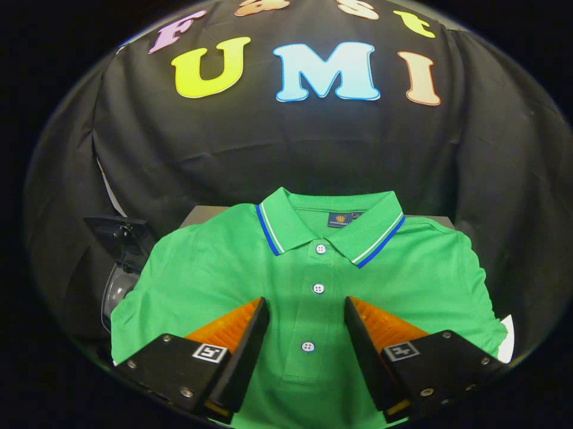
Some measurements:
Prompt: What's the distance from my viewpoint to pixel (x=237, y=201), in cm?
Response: around 80.4 cm

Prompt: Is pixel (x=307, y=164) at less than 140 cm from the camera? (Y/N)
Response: Y

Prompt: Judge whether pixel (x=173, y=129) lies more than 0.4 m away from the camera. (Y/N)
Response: Y

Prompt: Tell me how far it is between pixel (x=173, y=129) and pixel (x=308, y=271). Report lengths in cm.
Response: around 77.5 cm

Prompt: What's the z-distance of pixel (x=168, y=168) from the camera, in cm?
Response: around 69.2 cm

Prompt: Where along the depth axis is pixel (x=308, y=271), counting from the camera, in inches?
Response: around 6.9 in

